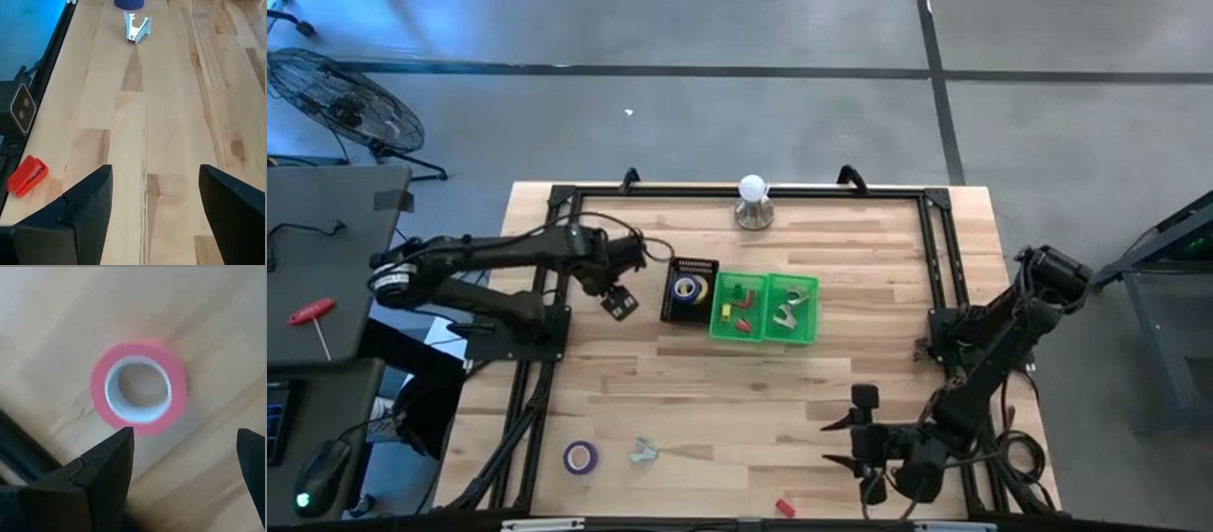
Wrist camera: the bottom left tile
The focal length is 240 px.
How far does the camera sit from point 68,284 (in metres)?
0.170

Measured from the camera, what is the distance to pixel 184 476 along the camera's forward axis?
18.9 centimetres

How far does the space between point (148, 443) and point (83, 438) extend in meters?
0.055

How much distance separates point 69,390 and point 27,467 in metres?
0.076

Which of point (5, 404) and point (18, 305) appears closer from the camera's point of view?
point (18, 305)

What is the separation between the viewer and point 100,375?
0.163m

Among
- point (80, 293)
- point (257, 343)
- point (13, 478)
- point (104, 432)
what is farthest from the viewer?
point (13, 478)

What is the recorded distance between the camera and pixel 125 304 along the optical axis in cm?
16.4

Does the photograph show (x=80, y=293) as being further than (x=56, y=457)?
No

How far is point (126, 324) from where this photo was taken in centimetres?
16.7

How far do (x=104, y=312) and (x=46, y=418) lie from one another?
9.8 cm

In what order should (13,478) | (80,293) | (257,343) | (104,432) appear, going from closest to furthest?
(257,343)
(80,293)
(104,432)
(13,478)

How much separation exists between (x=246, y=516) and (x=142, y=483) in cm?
9.0

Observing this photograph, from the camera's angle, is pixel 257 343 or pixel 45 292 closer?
pixel 257 343

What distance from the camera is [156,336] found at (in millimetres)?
164

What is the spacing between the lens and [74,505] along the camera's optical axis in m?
0.055

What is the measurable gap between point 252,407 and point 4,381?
19.3 cm

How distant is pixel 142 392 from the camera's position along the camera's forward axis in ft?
0.584

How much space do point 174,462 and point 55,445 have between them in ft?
0.331

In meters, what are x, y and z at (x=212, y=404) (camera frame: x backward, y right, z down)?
(-0.167, 0.058, 0.004)

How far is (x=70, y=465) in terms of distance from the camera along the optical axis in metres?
0.074

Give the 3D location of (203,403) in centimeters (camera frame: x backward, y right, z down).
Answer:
(-16.9, 5.2, 0.3)

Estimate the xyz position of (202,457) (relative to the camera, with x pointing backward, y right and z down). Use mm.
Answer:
(-181, 55, 45)
